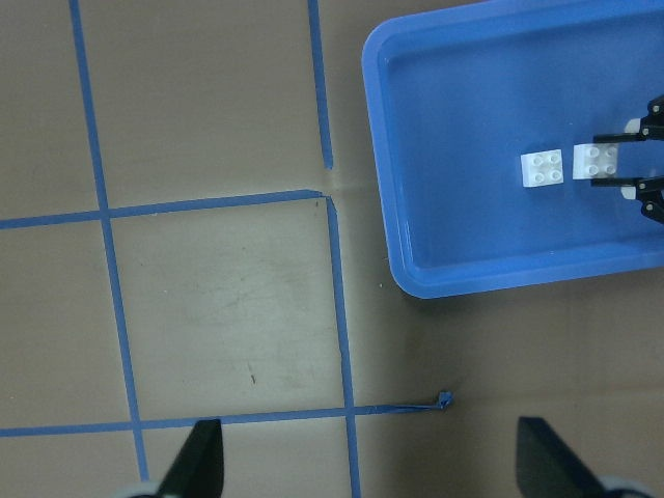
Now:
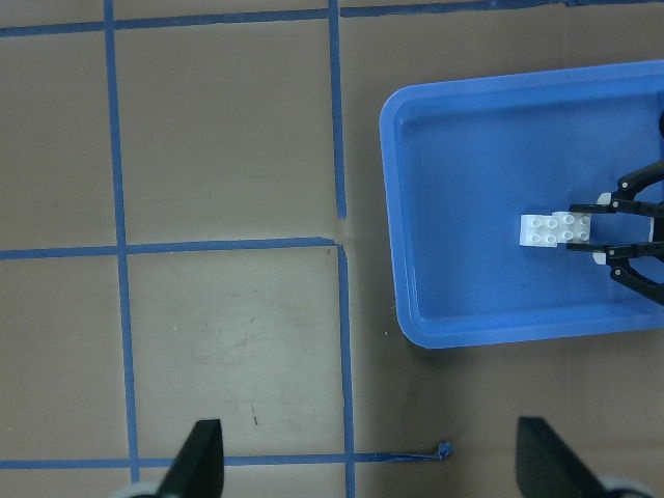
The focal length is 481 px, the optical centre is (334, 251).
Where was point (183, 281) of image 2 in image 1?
[169, 243]
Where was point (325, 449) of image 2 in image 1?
[324, 404]
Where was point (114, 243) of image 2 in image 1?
[96, 208]
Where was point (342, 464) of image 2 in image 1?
[343, 417]
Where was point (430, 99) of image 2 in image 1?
[415, 31]
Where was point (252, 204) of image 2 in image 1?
[234, 159]
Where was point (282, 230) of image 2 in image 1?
[267, 184]
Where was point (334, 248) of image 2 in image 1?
[322, 200]
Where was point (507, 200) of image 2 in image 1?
[503, 139]
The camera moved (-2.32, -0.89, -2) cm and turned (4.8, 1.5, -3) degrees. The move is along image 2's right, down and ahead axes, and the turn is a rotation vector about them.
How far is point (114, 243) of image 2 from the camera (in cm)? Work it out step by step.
In image 1: (96, 208)
Lens distortion: small
Corrected for the turn = (96, 208) rotated by (-4.8, -1.5, 3) degrees = (83, 235)
Disparity in x = 83 - 114 = -31 px
Pixels from centre = 83 - 334 = -251 px
Depth = (focal length * move right - pixels from centre * move ahead) / disparity = (481 * (-2.32) - (-251) * (-2)) / (-31) = (-1115.92 - 502) / (-31) = -1617.92 / (-31) = 52.2 cm
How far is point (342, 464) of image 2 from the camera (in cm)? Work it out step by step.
In image 1: (343, 417)
Lens distortion: small
Corrected for the turn = (343, 417) rotated by (-4.8, -1.5, 3) degrees = (320, 463)
Disparity in x = 320 - 342 = -22 px
Pixels from centre = 320 - 334 = -14 px
Depth = (focal length * move right - pixels from centre * move ahead) / disparity = (481 * (-2.32) - (-14) * (-2)) / (-22) = (-1115.92 - 28) / (-22) = -1143.92 / (-22) = 52.0 cm
